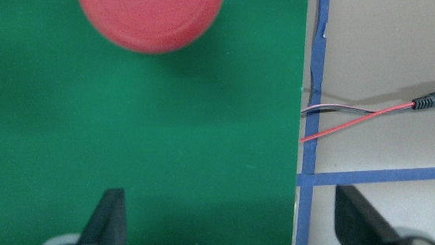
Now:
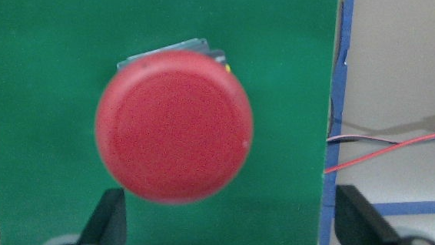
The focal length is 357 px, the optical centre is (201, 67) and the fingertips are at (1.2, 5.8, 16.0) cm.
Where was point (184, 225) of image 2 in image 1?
[171, 194]
